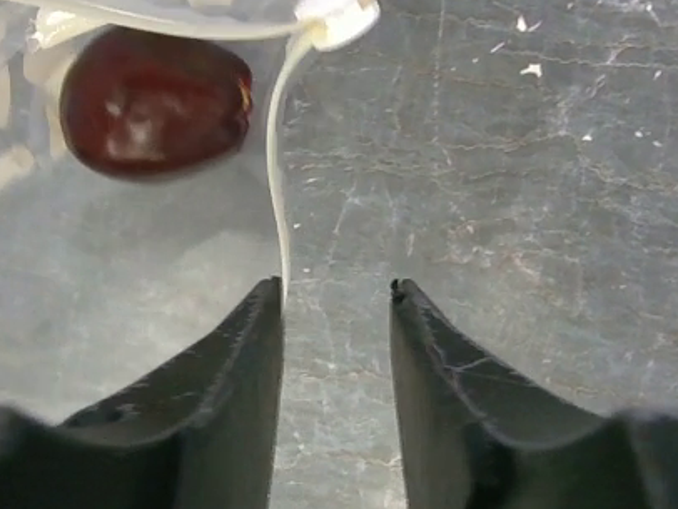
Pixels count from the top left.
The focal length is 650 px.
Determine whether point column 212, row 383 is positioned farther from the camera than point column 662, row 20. No.
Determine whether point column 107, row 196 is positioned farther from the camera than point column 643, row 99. Yes.
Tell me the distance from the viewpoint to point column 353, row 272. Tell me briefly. Approximately 37.1 centimeters.
